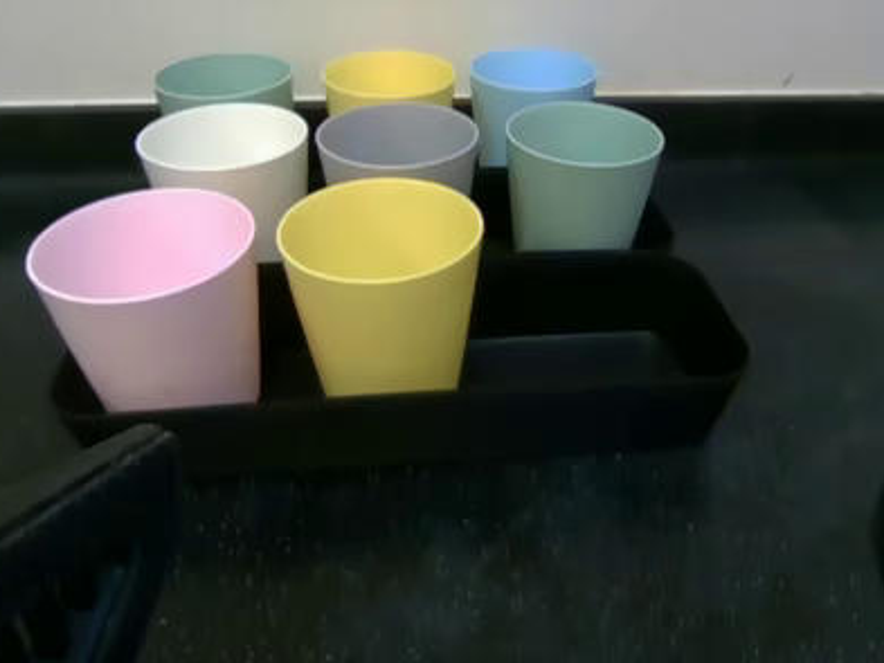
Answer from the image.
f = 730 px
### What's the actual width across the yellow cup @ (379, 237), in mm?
roughly 63 millimeters

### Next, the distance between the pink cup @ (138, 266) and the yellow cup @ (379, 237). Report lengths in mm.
Roughly 93 millimeters in a straight line.

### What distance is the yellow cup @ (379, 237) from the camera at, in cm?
Looks like 29.9 centimeters.

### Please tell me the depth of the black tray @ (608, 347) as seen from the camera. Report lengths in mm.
350 millimeters, roughly.

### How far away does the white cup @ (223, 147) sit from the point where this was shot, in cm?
About 35.6 centimeters from the camera.

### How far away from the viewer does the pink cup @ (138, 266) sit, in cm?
It's 27.9 centimeters away.

